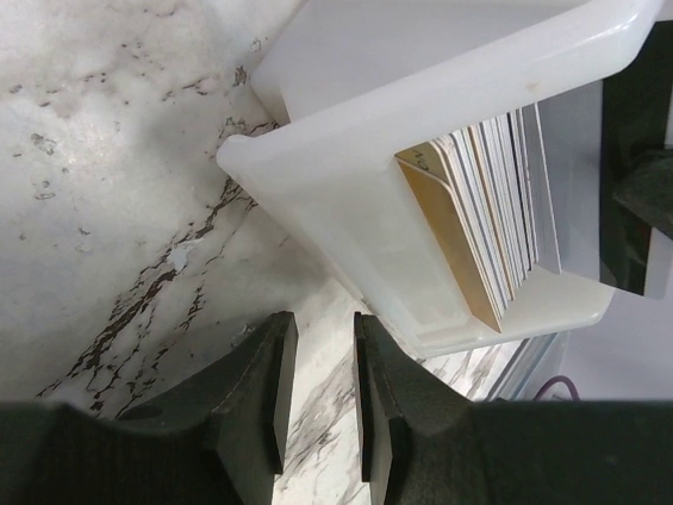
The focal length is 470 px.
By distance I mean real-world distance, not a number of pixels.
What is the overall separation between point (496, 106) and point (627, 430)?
0.182 ft

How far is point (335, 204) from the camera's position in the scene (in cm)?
9.3

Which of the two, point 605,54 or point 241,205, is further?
point 241,205

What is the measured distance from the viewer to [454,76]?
0.232 feet

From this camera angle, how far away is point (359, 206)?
0.094m

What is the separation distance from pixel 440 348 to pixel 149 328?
9.1 cm

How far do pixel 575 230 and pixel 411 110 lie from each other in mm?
83

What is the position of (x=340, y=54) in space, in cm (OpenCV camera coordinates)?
(0.1, -4.1, 9.8)

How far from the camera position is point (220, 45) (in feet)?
0.344

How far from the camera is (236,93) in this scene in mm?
112

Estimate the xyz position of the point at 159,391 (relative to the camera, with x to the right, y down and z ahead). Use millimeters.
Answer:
(-47, 37, 124)

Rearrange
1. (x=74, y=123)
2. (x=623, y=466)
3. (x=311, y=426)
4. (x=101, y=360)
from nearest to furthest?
(x=623, y=466), (x=74, y=123), (x=101, y=360), (x=311, y=426)

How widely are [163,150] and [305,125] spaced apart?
0.129ft

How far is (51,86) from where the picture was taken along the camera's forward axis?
8.3 centimetres

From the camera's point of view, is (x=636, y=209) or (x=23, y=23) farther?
(x=636, y=209)

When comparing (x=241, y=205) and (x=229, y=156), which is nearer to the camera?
(x=229, y=156)

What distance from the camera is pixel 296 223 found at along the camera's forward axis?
0.098 m

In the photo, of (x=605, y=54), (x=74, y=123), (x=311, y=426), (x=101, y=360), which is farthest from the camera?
(x=311, y=426)

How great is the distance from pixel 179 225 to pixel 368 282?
4.9 centimetres

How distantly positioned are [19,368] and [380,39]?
0.325 feet

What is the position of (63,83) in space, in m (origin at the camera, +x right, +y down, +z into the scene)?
(-0.049, -0.030, 0.084)

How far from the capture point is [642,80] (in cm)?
9.7

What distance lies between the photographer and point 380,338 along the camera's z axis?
0.115 metres
